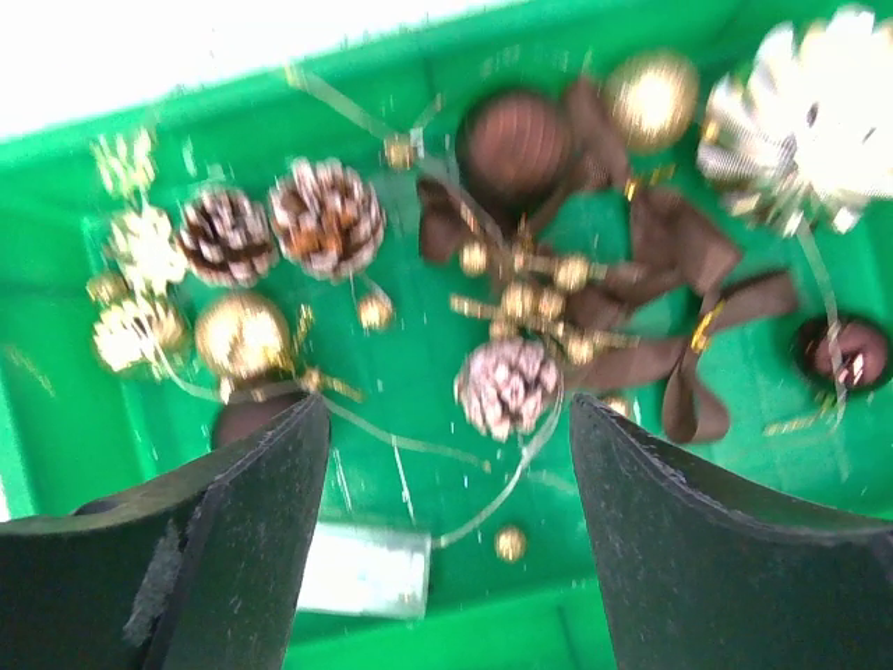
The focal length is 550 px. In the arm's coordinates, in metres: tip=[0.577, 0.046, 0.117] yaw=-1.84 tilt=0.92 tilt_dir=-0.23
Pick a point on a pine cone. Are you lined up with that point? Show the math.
Pine cone: pixel (507, 383)
Where the gripper would land if it went straight down: (457, 396)
Error right in the picture ≈ 0.020 m
Error up in the picture ≈ 0.007 m
Picture right, in the arm's axes = (cos(yaw), sin(yaw)) = (cos(-1.84), sin(-1.84)) = (-0.266, -0.964)
Picture up, in the arm's axes = (-sin(yaw), cos(yaw)) = (0.964, -0.266)
Move = error right × picture right + error up × picture up = 0.020 × (-0.266, -0.964) + 0.007 × (0.964, -0.266) = (0.001, -0.021) m
Target = tip + move = (0.577, 0.046) + (0.001, -0.021) = (0.578, 0.025) m
Length of the move = √(0.001² + (-0.021)²) = 0.021 m
Lined up (within 0.02 m)? 0.021 ≥ 0.02, so no
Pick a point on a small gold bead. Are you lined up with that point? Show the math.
Small gold bead: pixel (472, 257)
Where the gripper would land if it went straight down: (457, 396)
Error right in the picture ≈ 0.007 m
Error up in the picture ≈ 0.056 m
Picture right, in the arm's axes = (cos(yaw), sin(yaw)) = (cos(-1.84), sin(-1.84)) = (-0.266, -0.964)
Picture up, in the arm's axes = (-sin(yaw), cos(yaw)) = (0.964, -0.266)
Move = error right × picture right + error up × picture up = 0.007 × (-0.266, -0.964) + 0.056 × (0.964, -0.266) = (0.052, -0.022) m
Target = tip + move = (0.577, 0.046) + (0.052, -0.022) = (0.629, 0.024) m
Length of the move = √(0.052² + (-0.022)²) = 0.056 m
Lined up (within 0.02 m)? 0.056 ≥ 0.02, so no
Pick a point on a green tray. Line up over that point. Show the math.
Green tray: pixel (88, 433)
Where the gripper would land if it went straight down: (457, 396)
Error right in the picture ≈ -0.153 m
Error up in the picture ≈ -0.014 m
Picture right, in the arm's axes = (cos(yaw), sin(yaw)) = (cos(-1.84), sin(-1.84)) = (-0.266, -0.964)
Picture up, in the arm's axes = (-sin(yaw), cos(yaw)) = (0.964, -0.266)
Move = error right × picture right + error up × picture up = -0.153 × (-0.266, -0.964) + (-0.014) × (0.964, -0.266) = (0.027, 0.151) m
Target = tip + move = (0.577, 0.046) + (0.027, 0.151) = (0.604, 0.197) m
Length of the move = √(0.027² + 0.151²) = 0.153 m
Lined up before the move (within 0.02 m)? 0.153 ≥ 0.02, so no
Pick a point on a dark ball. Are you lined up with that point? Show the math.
Dark ball: pixel (863, 342)
Where the gripper would land if it went straight down: (457, 396)
Error right in the picture ≈ 0.159 m
Error up in the picture ≈ 0.021 m
Picture right, in the arm's axes = (cos(yaw), sin(yaw)) = (cos(-1.84), sin(-1.84)) = (-0.266, -0.964)
Picture up, in the arm's axes = (-sin(yaw), cos(yaw)) = (0.964, -0.266)
Move = error right × picture right + error up × picture up = 0.159 × (-0.266, -0.964) + 0.021 × (0.964, -0.266) = (-0.022, -0.159) m
Target = tip + move = (0.577, 0.046) + (-0.022, -0.159) = (0.555, -0.113) m
Length of the move = √((-0.022)² + (-0.159)²) = 0.161 m
Lined up (within 0.02 m)? 0.161 ≥ 0.02, so no
